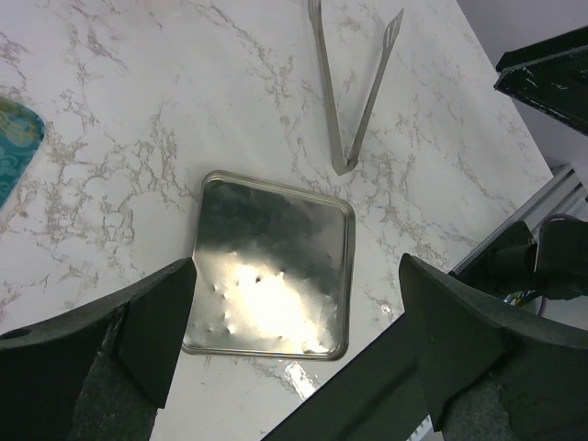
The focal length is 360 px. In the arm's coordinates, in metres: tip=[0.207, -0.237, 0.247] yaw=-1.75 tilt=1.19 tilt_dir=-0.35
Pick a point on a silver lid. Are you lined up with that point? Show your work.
Silver lid: pixel (271, 266)
Going straight down, the gripper lands at: (206, 299)
Gap right in the image ≈ 0.067 m
Gap up in the image ≈ 0.036 m
Image right, in the arm's axes = (cos(yaw), sin(yaw)) = (cos(-1.75), sin(-1.75)) = (-0.178, -0.984)
Image up, in the arm's axes = (-sin(yaw), cos(yaw)) = (0.984, -0.178)
Move = gap right * image right + gap up * image up = 0.067 * (-0.178, -0.984) + 0.036 * (0.984, -0.178) = (0.023, -0.072) m
New position = tip + move = (0.207, -0.237) + (0.023, -0.072) = (0.230, -0.309) m
Length of the move = sqrt(0.023^2 + (-0.072)^2) = 0.076 m
Lined up (within 0.02 m)? 0.076 >= 0.02, so no
